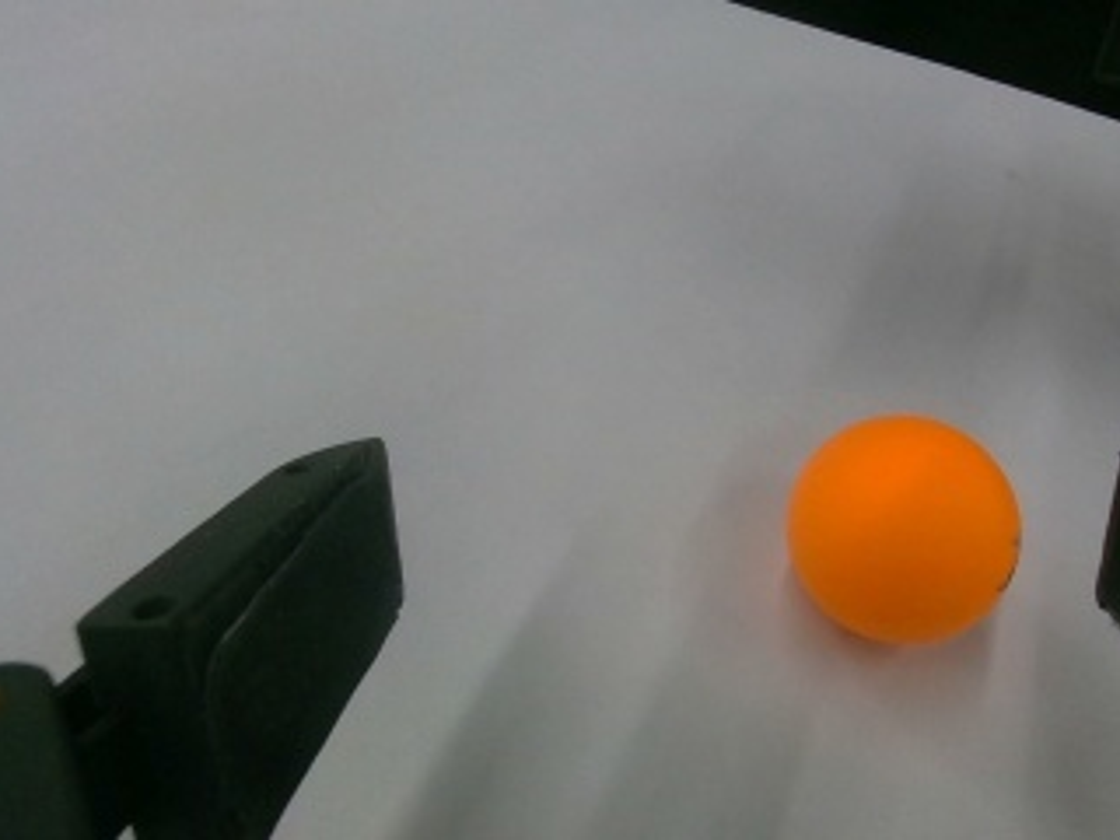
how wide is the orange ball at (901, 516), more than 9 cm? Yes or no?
No.

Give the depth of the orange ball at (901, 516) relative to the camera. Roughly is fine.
5 in.

